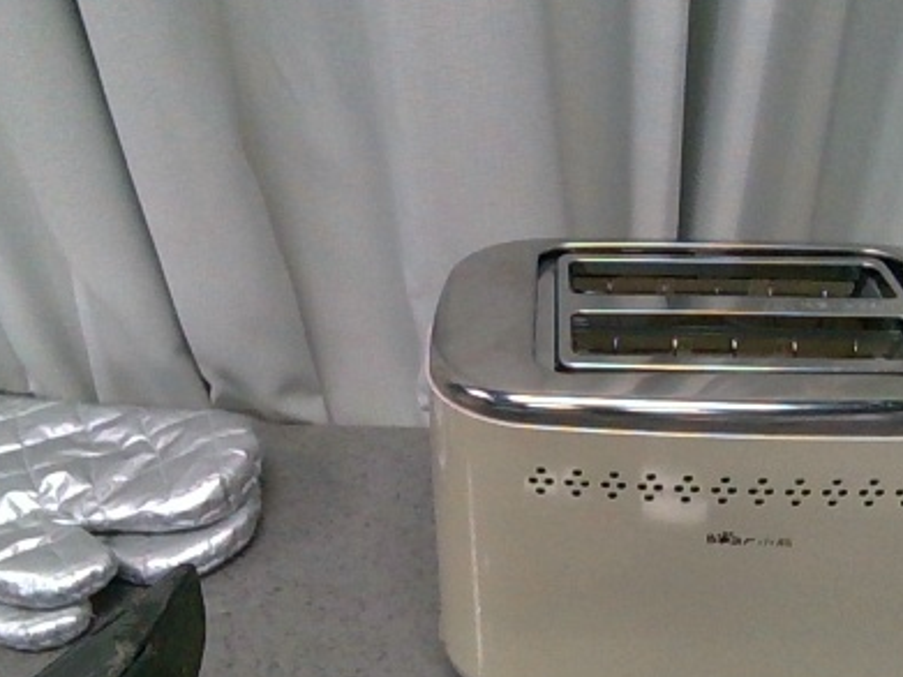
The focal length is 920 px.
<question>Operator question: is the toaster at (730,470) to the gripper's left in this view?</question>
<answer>nope</answer>
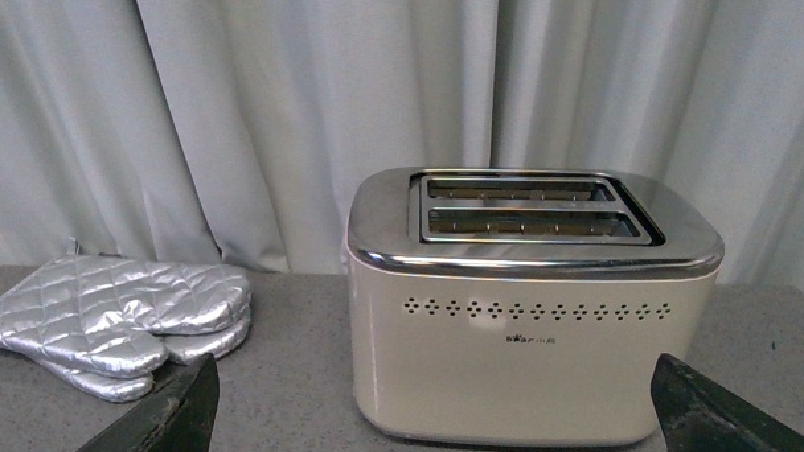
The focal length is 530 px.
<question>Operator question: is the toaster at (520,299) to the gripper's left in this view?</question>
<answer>nope</answer>
